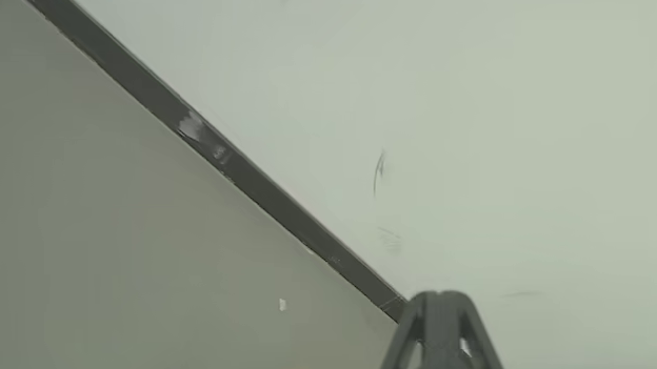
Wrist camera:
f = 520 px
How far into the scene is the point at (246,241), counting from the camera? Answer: about 70.1 centimetres
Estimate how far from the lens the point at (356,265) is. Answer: about 74.9 centimetres
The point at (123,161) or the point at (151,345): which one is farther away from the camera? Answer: the point at (123,161)
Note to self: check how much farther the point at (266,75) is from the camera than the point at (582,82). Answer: about 14.9 centimetres
